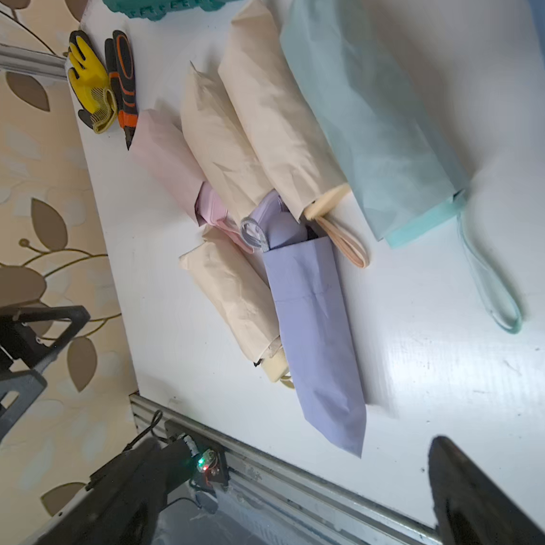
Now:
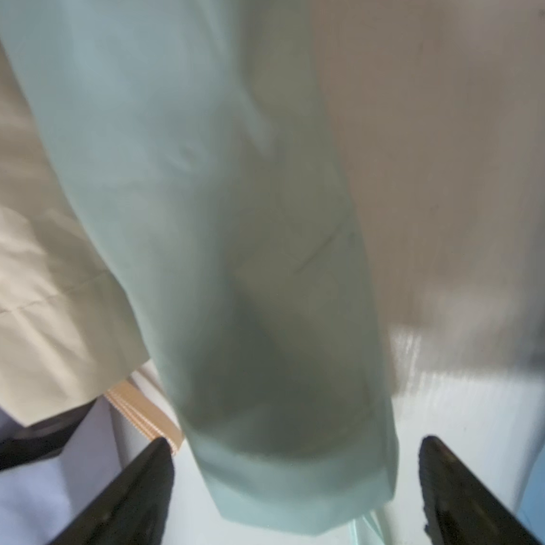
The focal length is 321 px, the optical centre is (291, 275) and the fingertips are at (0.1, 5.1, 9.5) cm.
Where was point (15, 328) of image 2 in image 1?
[299, 173]
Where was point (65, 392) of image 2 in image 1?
[314, 191]
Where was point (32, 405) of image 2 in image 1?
[305, 199]
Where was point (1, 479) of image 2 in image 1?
[297, 247]
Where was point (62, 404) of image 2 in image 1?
[313, 196]
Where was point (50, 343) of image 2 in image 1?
[309, 174]
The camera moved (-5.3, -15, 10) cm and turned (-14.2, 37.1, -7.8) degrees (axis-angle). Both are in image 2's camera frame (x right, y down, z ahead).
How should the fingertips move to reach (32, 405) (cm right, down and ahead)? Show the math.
Match in image 1: (305, 199)
Lens distortion: small
Without the rotation = (305, 199) rotated by (14.2, -37.1, 7.8) degrees = (79, 64)
Parallax in y = 64 - 405 = -341 px
Pixels from centre = 64 - 275 = -211 px
Depth = (focal length * move down - pixels from centre * move ahead) / parallax = (321 * (-15) - (-211) * 10) / (-341) = (-4815 - (-2110)) / (-341) = -2705 / (-341) = 7.9 cm
Right of the camera: about -6.4 cm
Down from the camera: about 3.0 cm
From the fingertips = (right, down, depth) - fingertips = (-6.4, 3.0, 7.9) - (0.1, 5.1, 9.5) = (-6.5, -2.1, -1.6) cm
Is that point where the fingertips would close? no
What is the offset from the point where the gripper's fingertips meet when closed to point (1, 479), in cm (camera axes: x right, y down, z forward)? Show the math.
Match in image 1: (297, 247)
Lens distortion: small
Without the rotation = (297, 247) rotated by (14.2, -37.1, 7.8) degrees = (62, 127)
Parallax in y = 127 - 479 = -352 px
Pixels from centre = 127 - 275 = -148 px
Depth = (focal length * move down - pixels from centre * move ahead) / parallax = (321 * (-15) - (-148) * 10) / (-352) = (-4815 - (-1480)) / (-352) = -3335 / (-352) = 9.5 cm
Right of the camera: about -8.6 cm
Down from the camera: about 5.7 cm
From the fingertips = (right, down, depth) - fingertips = (-8.6, 5.7, 9.5) - (0.1, 5.1, 9.5) = (-8.7, 0.6, 0.0) cm
Is that point where the fingertips would close? no
